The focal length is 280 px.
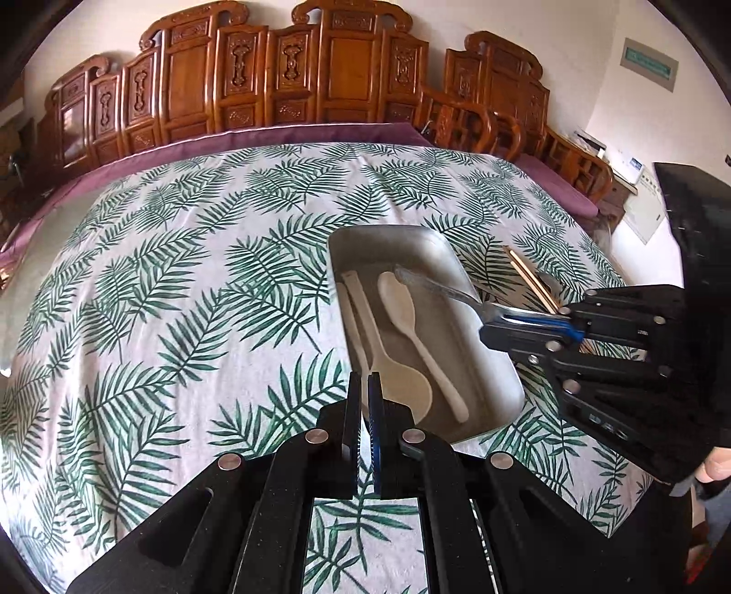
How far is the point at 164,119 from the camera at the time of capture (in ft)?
2.492

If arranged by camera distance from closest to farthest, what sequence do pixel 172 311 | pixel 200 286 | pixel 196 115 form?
pixel 172 311 < pixel 200 286 < pixel 196 115

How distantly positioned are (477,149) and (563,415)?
0.866 meters

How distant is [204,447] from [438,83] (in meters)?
1.503

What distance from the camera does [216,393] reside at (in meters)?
0.201

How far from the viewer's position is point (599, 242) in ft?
4.211

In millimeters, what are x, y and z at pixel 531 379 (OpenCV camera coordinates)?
(170, 69, 245)

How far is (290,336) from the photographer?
9.60 inches

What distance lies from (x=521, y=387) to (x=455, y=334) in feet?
0.318

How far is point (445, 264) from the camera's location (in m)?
0.275

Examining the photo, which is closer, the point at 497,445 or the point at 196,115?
the point at 497,445

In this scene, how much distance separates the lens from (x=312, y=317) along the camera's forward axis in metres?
0.259

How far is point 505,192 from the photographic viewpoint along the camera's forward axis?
0.512 metres

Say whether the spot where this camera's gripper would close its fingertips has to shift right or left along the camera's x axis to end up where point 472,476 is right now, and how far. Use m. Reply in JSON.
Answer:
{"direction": "right", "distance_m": 0.031}

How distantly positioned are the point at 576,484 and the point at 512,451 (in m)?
0.093

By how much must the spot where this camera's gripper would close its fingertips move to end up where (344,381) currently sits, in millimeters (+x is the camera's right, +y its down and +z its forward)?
(-17, 23, 94)

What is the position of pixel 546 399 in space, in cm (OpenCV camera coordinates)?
(18.4, 9.0, 23.2)

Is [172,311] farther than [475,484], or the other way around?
[172,311]

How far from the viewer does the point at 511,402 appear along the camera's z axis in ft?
0.608

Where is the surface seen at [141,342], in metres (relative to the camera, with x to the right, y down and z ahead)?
(-0.222, 0.031, 0.213)

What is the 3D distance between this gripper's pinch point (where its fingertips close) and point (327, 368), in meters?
0.105

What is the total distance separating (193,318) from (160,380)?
0.071 metres

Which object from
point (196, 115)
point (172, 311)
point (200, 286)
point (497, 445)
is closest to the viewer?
point (497, 445)

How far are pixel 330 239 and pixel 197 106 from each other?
116.7 cm

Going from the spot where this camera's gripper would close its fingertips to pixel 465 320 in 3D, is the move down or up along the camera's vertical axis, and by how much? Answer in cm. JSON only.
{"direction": "up", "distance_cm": 2.6}

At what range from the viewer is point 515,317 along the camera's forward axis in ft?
0.483

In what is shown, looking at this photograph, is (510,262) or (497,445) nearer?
(497,445)
